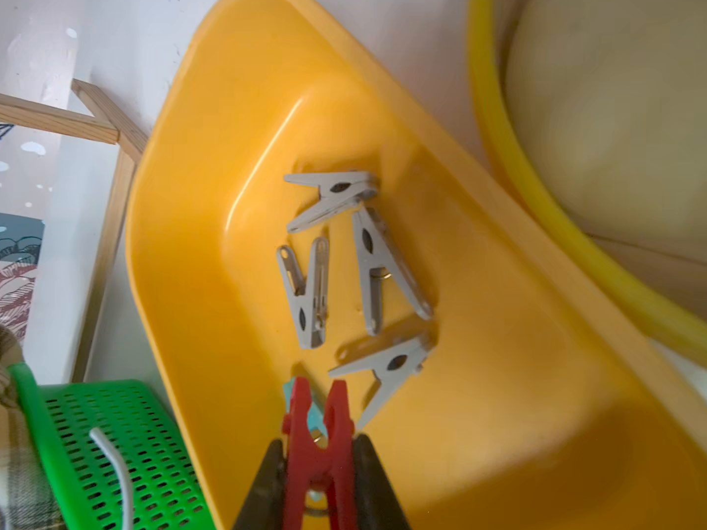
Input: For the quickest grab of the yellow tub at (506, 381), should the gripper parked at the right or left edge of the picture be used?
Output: Right
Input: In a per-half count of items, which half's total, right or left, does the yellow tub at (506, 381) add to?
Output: Right
